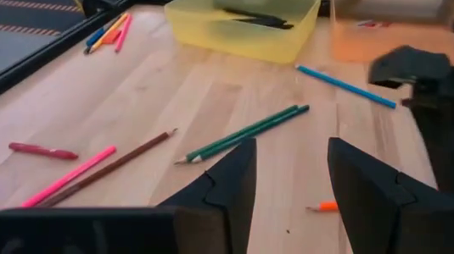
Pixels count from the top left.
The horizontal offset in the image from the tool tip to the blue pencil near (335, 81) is 9.1 cm to the right.
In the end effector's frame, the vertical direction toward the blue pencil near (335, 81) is down.
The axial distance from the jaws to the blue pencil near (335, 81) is 31.1 cm.
